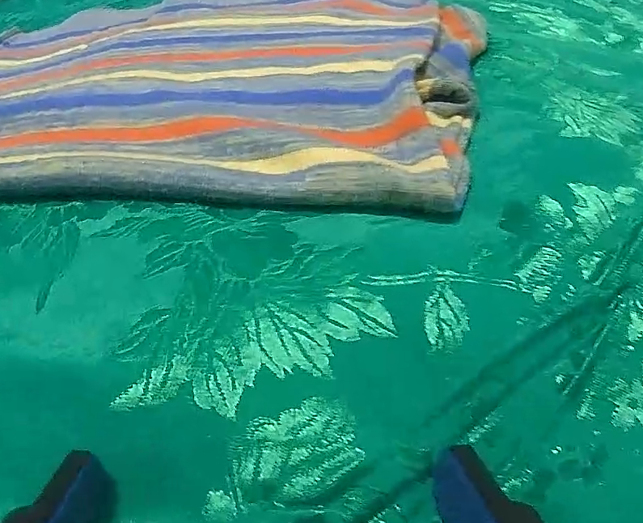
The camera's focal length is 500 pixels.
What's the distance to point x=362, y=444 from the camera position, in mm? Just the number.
106

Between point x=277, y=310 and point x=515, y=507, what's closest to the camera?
point x=515, y=507

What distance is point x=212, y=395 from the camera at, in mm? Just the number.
116

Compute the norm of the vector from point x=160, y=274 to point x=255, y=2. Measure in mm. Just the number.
254

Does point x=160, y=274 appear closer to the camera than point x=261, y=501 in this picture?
No.

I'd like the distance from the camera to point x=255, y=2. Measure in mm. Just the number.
316

